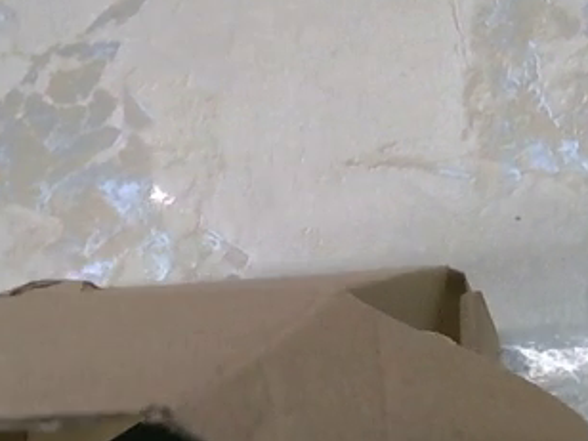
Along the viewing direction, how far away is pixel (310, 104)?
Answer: It's 28.3cm away.
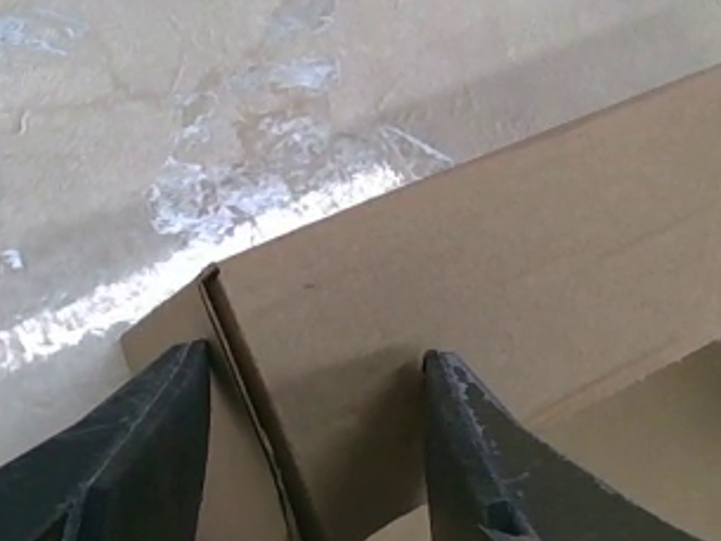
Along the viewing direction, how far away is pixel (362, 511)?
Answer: It's 14.4cm away.
